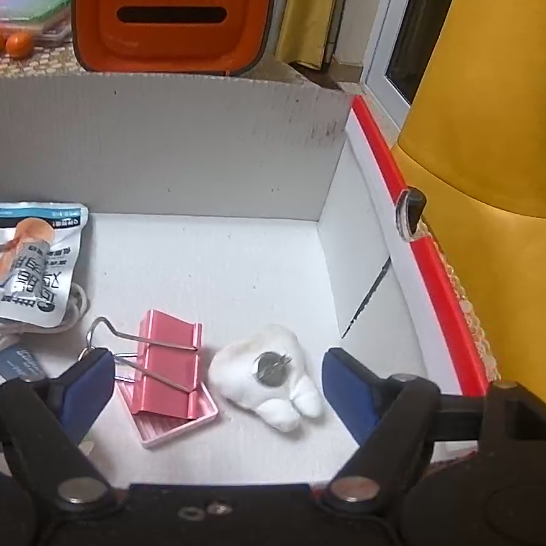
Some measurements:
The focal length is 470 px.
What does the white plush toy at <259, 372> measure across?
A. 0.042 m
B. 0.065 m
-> A
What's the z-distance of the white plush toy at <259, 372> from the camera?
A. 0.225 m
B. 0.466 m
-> A
